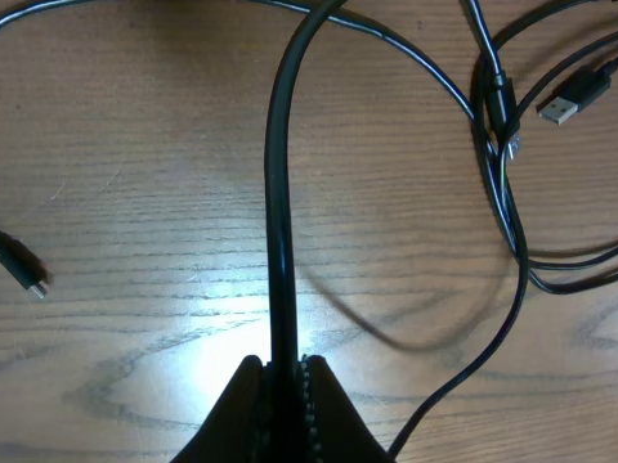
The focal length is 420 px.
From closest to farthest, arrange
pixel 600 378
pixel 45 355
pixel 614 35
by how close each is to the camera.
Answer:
pixel 45 355, pixel 614 35, pixel 600 378

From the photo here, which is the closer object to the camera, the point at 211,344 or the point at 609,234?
the point at 211,344

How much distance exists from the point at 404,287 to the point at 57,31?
0.211 m

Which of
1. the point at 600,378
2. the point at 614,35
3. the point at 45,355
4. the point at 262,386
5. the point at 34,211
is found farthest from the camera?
the point at 600,378

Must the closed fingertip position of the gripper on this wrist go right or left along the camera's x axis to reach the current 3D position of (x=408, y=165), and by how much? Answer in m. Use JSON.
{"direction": "right", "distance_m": 0.058}

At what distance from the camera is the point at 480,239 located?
0.811 ft

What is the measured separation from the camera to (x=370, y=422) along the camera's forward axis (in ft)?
0.874

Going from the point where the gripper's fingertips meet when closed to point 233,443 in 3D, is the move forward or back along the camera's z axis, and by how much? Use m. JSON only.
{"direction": "back", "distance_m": 0.036}

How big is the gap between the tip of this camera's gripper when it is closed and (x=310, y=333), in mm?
145

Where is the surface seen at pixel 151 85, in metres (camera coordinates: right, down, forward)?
(-0.070, -0.065, 0.182)

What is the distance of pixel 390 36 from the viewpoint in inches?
7.88

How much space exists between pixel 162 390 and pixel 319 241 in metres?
0.120

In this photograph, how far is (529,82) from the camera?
0.743 feet

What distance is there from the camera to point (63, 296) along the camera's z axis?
0.652 feet

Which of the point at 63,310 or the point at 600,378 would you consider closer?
the point at 63,310

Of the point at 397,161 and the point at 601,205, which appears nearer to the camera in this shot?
the point at 397,161

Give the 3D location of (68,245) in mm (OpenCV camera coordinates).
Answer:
(-115, 6, 193)

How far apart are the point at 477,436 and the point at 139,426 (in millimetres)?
222

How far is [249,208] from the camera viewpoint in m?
0.209

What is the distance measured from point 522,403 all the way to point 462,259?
12.4cm

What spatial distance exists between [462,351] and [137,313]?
19.6 cm

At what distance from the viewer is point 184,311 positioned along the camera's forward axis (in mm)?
216

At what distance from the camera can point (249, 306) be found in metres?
0.224

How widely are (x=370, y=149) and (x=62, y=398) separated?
0.682 ft

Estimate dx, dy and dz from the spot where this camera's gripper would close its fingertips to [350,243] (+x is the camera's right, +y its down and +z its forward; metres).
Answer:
(0.029, -0.027, 0.133)

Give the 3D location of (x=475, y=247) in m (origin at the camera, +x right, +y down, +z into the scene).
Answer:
(0.096, 0.009, 0.248)

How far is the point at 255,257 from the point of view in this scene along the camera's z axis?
218 millimetres
